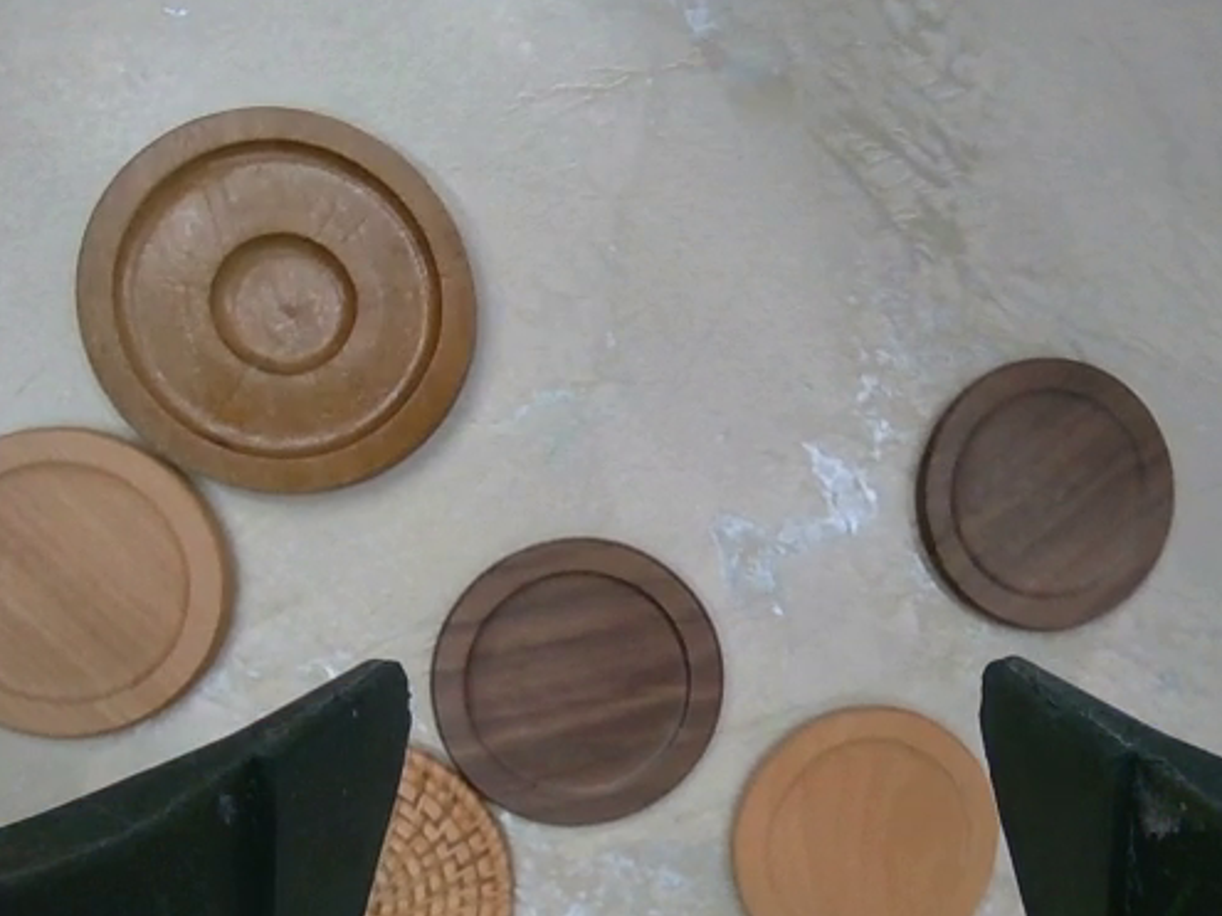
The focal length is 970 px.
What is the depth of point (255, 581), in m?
0.290
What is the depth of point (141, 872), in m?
0.079
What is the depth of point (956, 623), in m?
0.324
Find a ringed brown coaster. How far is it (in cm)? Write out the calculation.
Position in the image: (275, 290)
Endpoints: (77, 299), (472, 299)
Size in pixels = 472 − 77 = 395 px
Physical size ≈ 11.0 cm
Depth = focal length × physical size / size in pixels = 970 × 11.0 / 395 = 27.0 cm
